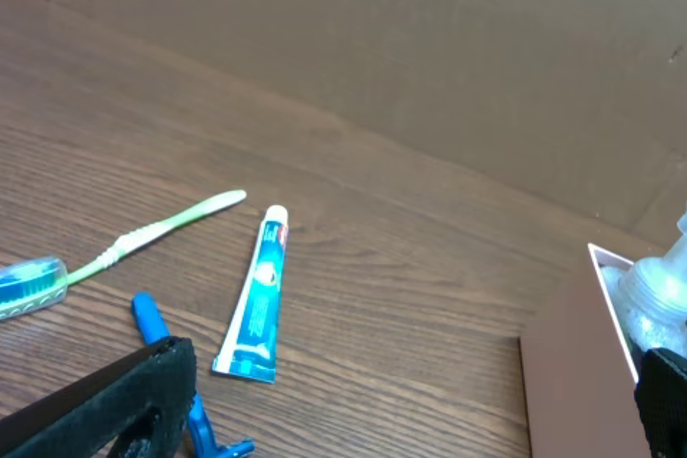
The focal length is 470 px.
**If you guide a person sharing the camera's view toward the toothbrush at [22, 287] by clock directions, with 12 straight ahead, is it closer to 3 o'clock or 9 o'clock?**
9 o'clock

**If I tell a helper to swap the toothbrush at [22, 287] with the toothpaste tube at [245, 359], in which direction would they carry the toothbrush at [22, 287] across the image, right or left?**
right

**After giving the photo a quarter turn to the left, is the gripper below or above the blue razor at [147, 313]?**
above

